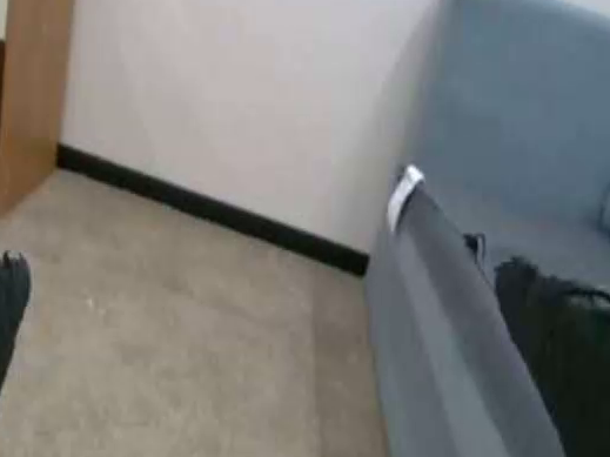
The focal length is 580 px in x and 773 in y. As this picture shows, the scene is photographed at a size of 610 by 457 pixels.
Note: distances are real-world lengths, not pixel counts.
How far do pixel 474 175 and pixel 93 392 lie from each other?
2.777ft

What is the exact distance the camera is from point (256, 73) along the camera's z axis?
1.391 m

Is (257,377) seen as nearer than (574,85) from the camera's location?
Yes

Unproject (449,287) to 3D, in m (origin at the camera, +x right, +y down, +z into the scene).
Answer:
(0.194, 0.062, 0.820)

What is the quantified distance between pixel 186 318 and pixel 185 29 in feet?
1.874

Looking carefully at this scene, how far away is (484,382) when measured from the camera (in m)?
0.654

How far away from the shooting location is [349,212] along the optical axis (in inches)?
57.92

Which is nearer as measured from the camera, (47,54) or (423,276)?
(423,276)

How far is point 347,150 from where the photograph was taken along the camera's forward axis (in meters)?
1.437

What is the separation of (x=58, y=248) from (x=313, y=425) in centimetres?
57.3

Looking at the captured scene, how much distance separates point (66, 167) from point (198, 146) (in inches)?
13.66

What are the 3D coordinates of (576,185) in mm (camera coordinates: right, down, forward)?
(538, -62, 1253)

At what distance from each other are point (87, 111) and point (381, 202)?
75.2 cm

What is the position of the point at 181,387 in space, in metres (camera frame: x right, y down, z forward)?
(-0.198, 0.192, 0.900)

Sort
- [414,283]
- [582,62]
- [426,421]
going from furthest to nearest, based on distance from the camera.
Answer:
[582,62] → [414,283] → [426,421]

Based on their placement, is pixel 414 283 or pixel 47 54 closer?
pixel 414 283

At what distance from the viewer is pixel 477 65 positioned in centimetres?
125.5

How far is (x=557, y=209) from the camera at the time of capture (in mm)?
1260

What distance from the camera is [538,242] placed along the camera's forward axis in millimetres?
933

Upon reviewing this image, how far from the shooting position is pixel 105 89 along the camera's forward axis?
1.389 metres

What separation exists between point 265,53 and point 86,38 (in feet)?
1.428

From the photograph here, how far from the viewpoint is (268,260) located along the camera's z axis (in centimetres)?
139.5

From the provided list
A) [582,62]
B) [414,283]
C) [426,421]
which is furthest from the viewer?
[582,62]
